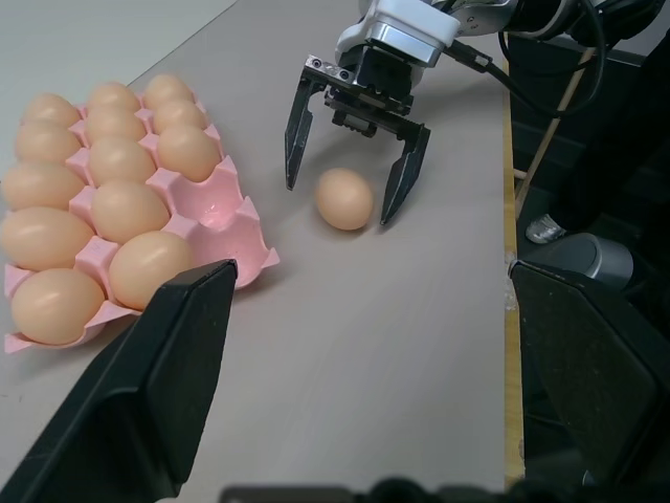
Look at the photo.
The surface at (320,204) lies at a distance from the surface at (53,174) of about 16.8 centimeters.
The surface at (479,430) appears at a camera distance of 19.9 centimeters.
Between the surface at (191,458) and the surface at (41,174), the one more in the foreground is the surface at (191,458).
